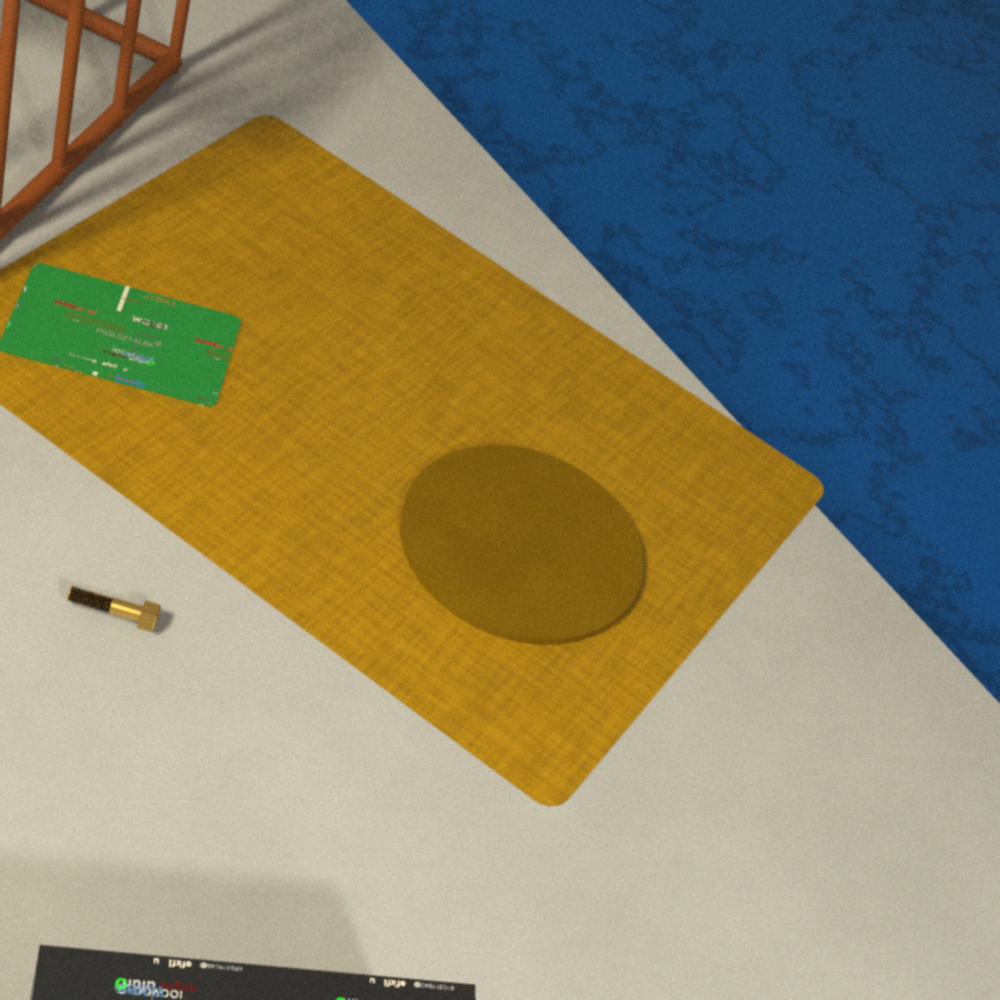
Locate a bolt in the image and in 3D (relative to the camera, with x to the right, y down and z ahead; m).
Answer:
[118,607], at (-0.132, 0.037, 0.647)

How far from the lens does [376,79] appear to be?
903mm

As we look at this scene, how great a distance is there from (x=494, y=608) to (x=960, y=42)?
2.170 metres

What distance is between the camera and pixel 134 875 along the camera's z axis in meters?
0.589

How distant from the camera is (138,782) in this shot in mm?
612

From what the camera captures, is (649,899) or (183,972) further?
(649,899)

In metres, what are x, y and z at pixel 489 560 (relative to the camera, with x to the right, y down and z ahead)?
(-0.004, 0.023, 0.711)

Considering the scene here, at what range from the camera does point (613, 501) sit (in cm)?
74.9

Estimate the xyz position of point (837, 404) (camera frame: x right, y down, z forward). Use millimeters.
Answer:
(369, -104, 2049)

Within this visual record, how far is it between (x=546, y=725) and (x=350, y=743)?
73 millimetres

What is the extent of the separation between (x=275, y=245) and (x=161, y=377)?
3.94 inches

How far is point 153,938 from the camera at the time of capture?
57.7cm

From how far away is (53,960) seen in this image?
487 millimetres

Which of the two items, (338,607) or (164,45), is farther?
(164,45)

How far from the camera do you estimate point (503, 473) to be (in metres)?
0.743

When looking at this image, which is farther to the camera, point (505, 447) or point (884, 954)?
point (505, 447)

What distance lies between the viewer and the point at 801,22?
2.568 meters

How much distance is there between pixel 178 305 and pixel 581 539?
191 mm
